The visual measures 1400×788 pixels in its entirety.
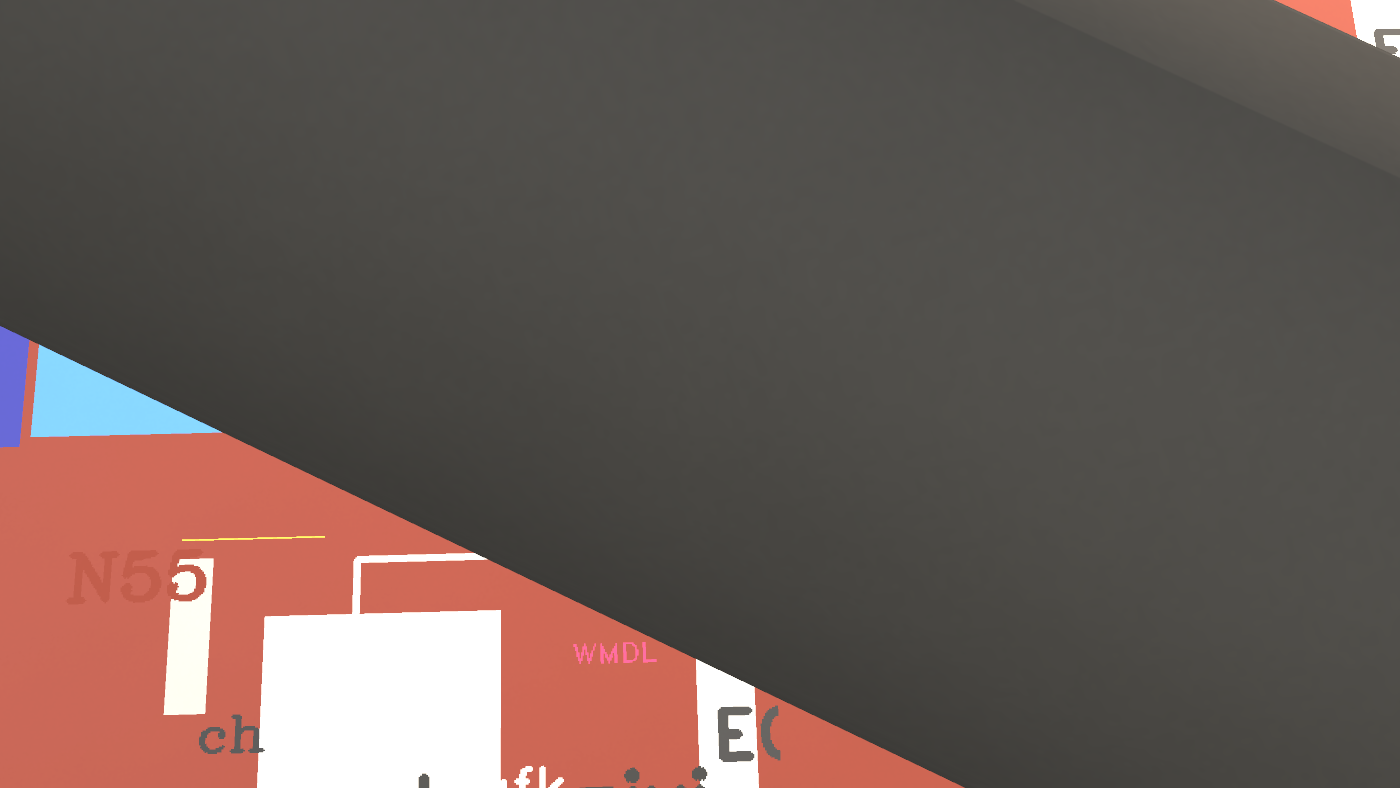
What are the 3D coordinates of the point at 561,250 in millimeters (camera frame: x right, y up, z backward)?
(-7, 7, -117)

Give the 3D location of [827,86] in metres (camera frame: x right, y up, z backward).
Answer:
(0.006, 0.015, -0.116)

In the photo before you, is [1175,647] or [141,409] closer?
[1175,647]

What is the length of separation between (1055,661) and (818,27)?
35mm

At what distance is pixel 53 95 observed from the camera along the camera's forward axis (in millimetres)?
120

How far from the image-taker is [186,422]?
0.502 metres

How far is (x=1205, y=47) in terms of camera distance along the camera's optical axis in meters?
0.122

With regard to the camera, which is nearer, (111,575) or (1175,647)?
(1175,647)

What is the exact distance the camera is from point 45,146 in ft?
0.398

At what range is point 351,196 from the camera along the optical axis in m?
0.118

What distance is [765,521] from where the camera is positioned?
0.120 metres

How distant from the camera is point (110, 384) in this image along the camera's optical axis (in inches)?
19.89

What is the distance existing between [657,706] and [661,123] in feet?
1.214

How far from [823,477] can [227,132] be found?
0.115ft

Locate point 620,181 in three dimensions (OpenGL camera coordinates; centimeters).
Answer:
(-0.4, 1.1, -11.6)

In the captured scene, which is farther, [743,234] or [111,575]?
[111,575]

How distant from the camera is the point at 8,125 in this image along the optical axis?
121 millimetres

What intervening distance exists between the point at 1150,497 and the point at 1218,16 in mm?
28

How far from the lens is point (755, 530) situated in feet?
0.395

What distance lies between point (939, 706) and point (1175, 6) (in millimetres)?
40
